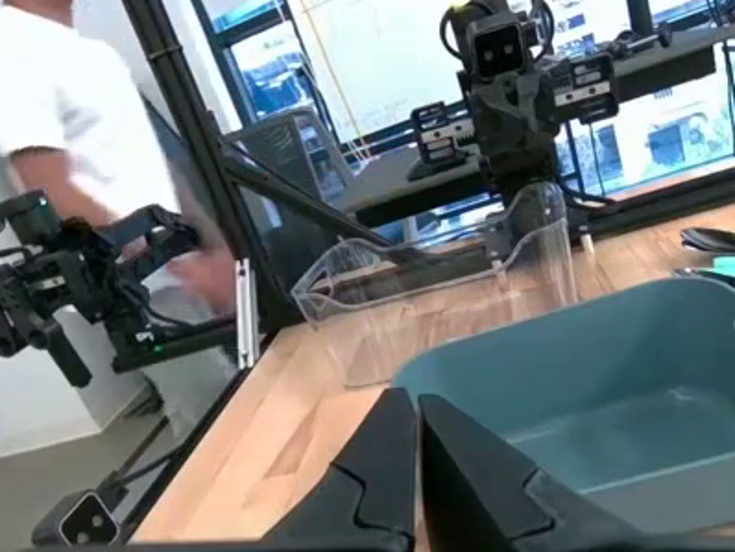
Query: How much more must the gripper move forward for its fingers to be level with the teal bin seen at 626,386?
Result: 25.8 cm
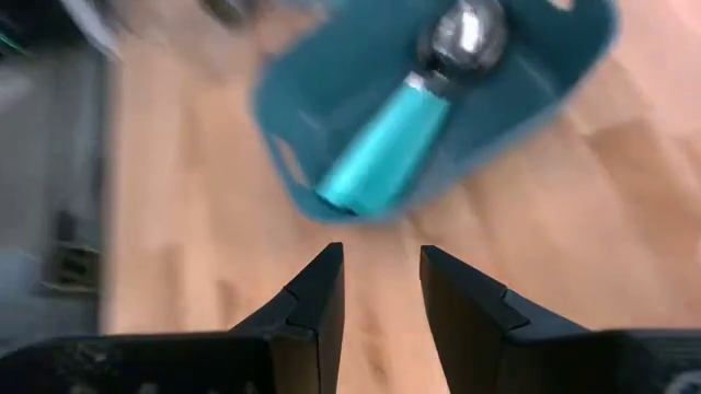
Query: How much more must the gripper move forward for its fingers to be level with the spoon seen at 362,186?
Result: 13.2 cm
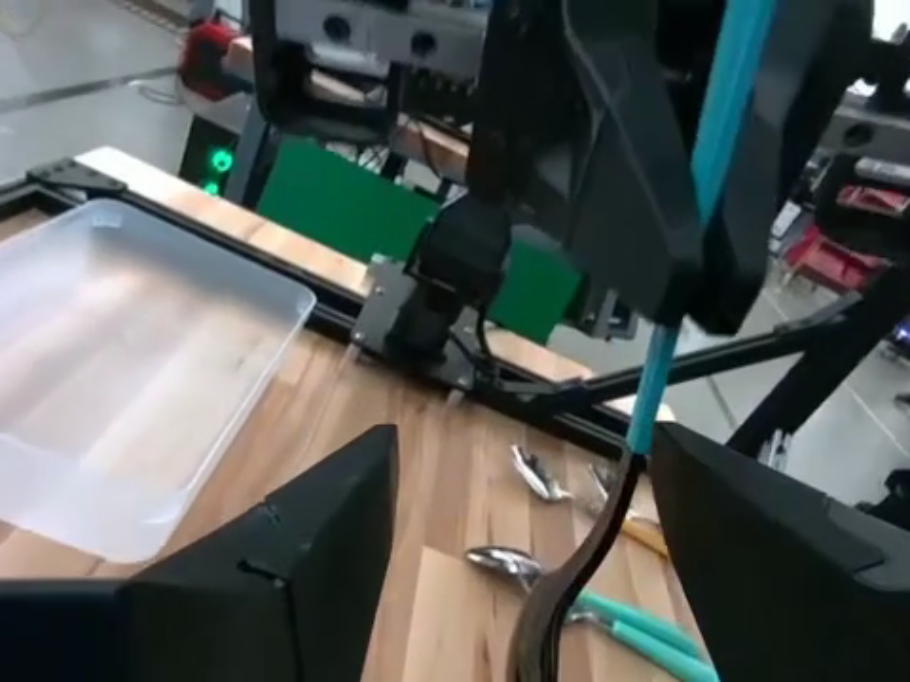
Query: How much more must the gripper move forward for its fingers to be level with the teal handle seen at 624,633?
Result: 24.7 cm
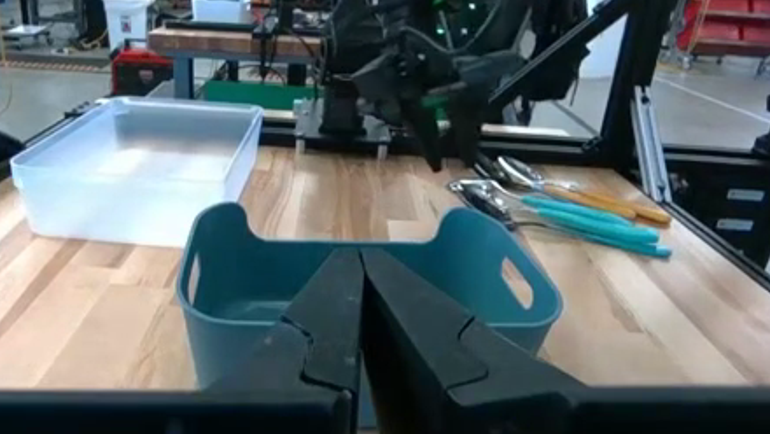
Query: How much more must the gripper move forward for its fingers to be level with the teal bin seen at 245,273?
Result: 26.2 cm
